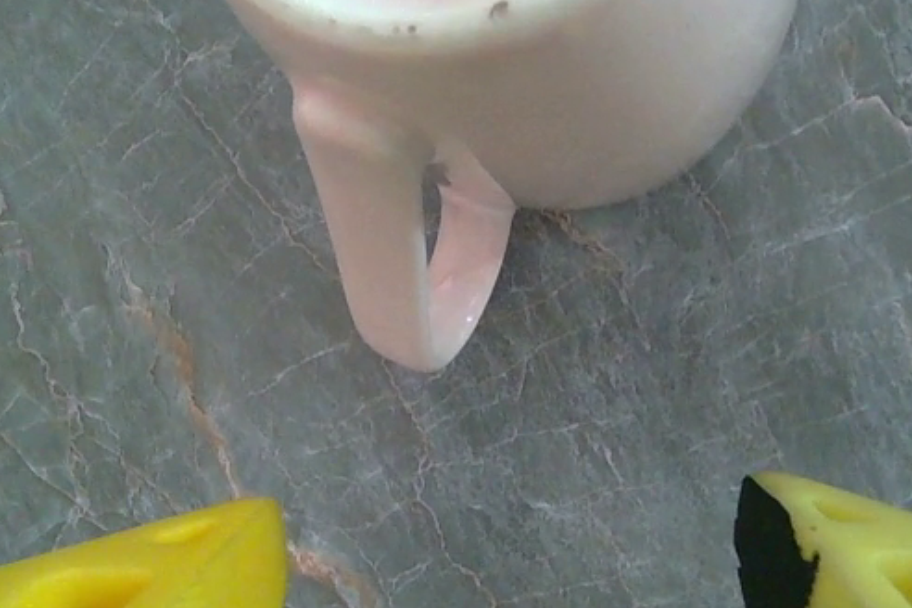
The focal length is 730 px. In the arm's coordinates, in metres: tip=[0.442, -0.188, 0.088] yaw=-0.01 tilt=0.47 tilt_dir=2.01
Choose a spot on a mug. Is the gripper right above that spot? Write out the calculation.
Mug: at (521, 0)
Going straight down, the gripper lands at: (581, 387)
Error right in the picture ≈ 0.009 m (measured parallel to the ground, though from here the point appears left of the landing spot)
Error up in the picture ≈ 0.055 m
Picture right, in the arm's axes = (cos(yaw), sin(yaw)) = (cos(-0.01), sin(-0.01)) = (1.000, -0.010)
Picture up, in the arm's axes = (-sin(yaw), cos(yaw)) = (0.010, 1.000)
Move = error right × picture right + error up × picture up = 0.009 × (1.000, -0.010) + 0.055 × (0.010, 1.000) = (0.010, 0.055) m
Goal = tip + move = (0.442, -0.188) + (0.010, 0.055) = (0.452, -0.133) m
Length of the move = √(0.010² + 0.055²) = 0.056 m
Lined up (within 0.02 m)? 0.056 ≥ 0.02, so no
